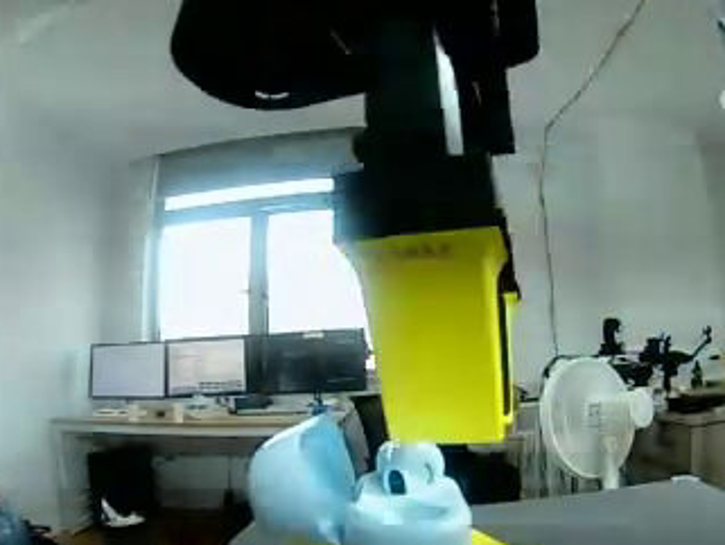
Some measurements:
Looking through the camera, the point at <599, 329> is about 2.7 m away.
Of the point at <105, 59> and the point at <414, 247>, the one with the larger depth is the point at <105, 59>.
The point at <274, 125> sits 3.1 m from the camera.
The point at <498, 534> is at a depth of 0.5 m.
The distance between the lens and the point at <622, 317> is 2.6 m.
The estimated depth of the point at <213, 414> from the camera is 2.3 m.
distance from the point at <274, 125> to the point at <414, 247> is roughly 3.3 m
